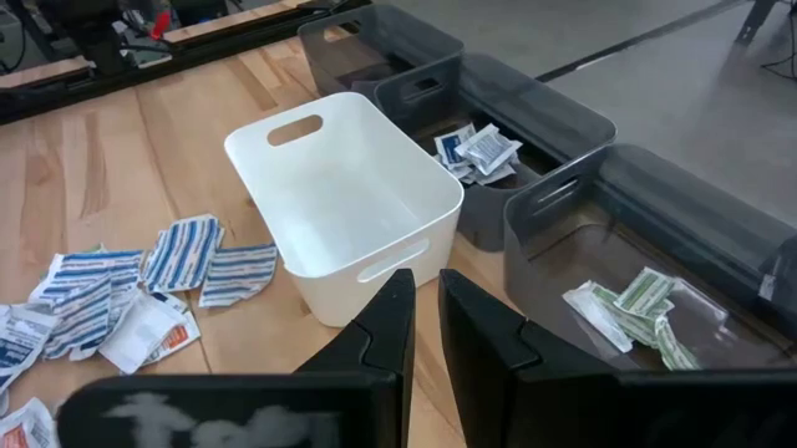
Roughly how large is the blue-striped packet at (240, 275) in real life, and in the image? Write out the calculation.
Physical size ~ 5.8 cm
Edge pixels: (206, 279), (273, 272)
Apparent size = sqrt((273 - 206)**2 + (279 - 272)**2) = 67 px
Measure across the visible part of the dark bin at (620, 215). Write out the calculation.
Physical size ~ 17.4 cm
Edge pixels: (504, 257), (770, 257)
Apparent size = 770 - 504 = 266 px
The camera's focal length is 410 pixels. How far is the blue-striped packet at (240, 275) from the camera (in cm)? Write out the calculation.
Distance = focal length * physical size / apparent size = 410 * 5.8 / 67 = 35.5 cm
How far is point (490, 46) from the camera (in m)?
2.58
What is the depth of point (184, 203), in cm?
42.3
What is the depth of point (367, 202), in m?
0.41
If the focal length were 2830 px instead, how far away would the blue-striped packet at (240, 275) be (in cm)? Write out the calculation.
Distance = focal length * physical size / apparent size = 2830 * 5.8 / 67 = 245.0 cm
